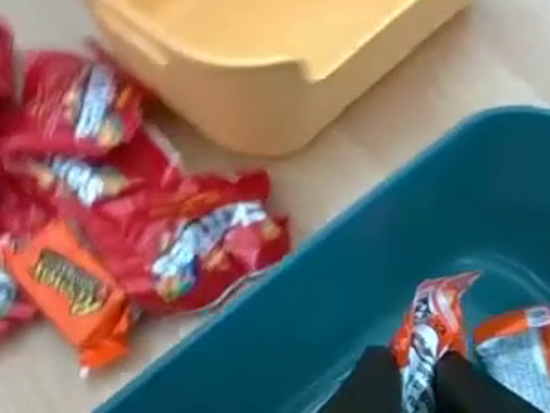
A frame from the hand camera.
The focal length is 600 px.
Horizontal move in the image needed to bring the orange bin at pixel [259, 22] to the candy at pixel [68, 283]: left.
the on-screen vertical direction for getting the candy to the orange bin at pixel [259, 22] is up
